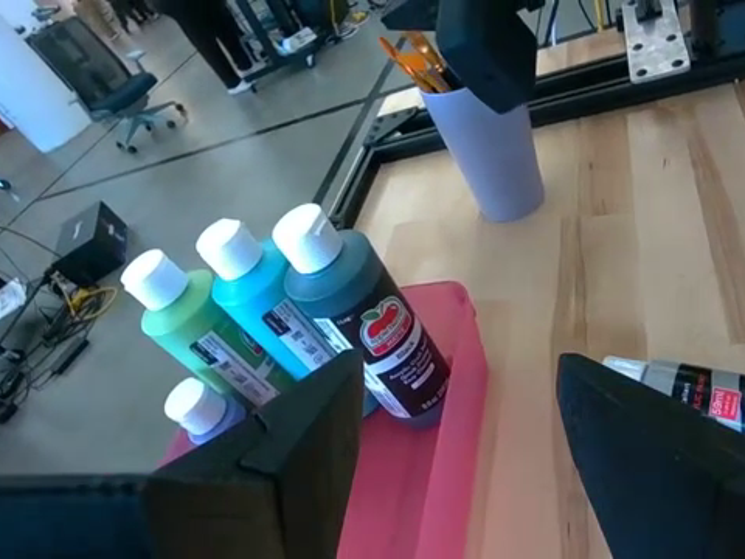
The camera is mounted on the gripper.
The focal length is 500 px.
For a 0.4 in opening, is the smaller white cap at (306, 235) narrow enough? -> no
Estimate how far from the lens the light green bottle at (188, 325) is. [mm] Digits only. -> 279
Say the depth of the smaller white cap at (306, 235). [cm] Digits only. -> 23.2
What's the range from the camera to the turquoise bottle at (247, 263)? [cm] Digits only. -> 26.6
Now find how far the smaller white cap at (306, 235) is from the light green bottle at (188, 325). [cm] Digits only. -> 10.1
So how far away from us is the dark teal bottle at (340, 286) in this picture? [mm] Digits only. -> 243
